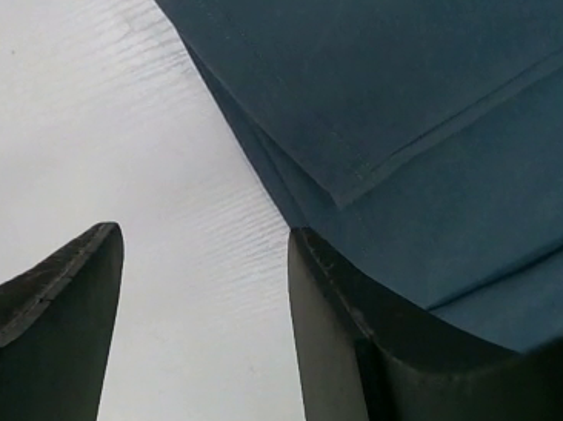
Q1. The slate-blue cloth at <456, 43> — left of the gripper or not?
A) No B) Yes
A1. A)

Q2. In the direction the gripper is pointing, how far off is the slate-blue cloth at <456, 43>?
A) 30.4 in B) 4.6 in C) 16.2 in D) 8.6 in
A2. B)

